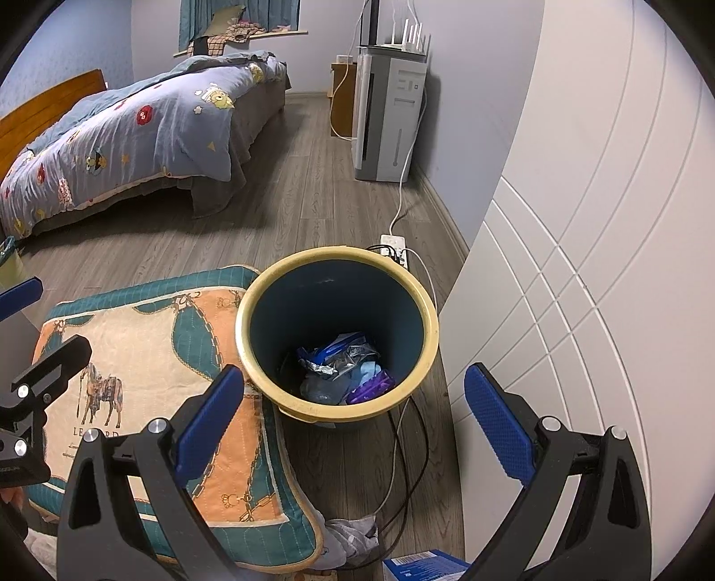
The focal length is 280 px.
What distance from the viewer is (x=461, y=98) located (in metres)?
0.67

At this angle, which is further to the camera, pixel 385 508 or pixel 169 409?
pixel 385 508

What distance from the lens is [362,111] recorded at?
91.0cm

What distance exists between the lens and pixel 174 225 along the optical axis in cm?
87.0

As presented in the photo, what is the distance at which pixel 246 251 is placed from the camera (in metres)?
0.80

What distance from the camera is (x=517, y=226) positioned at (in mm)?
327

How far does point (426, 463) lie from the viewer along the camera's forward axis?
0.45m

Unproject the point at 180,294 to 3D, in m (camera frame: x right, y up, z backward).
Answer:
(-0.267, -0.003, -0.363)

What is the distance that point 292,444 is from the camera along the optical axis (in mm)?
457

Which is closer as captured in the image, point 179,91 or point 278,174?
point 179,91

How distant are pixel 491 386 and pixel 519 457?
32mm

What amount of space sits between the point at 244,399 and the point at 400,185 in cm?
108.5

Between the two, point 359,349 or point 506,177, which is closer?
point 506,177

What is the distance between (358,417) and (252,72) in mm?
1436

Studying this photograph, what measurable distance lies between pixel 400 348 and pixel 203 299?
0.32 m

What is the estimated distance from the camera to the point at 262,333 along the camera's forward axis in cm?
37.8

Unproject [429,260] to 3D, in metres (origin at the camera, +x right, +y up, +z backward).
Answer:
(0.234, 0.098, -0.825)
